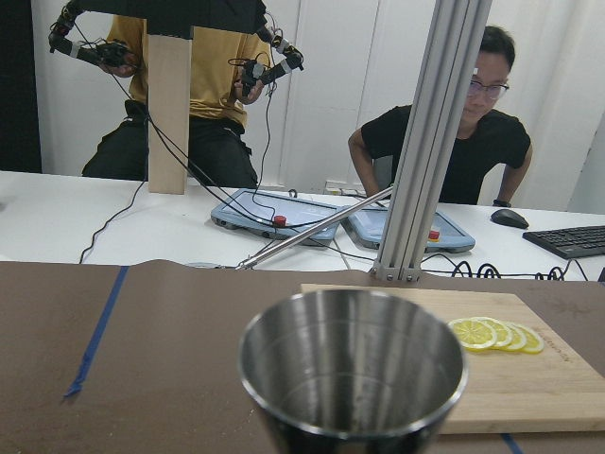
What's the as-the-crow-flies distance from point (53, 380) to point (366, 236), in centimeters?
They're about 73.9 centimeters apart.

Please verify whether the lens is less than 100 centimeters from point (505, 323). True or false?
true

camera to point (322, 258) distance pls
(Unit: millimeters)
It's about 955 millimeters away.

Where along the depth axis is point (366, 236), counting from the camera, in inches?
Maybe 40.5 inches.

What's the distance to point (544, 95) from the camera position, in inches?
About 95.7 inches.

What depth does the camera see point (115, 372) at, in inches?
It's roughly 16.9 inches from the lens.

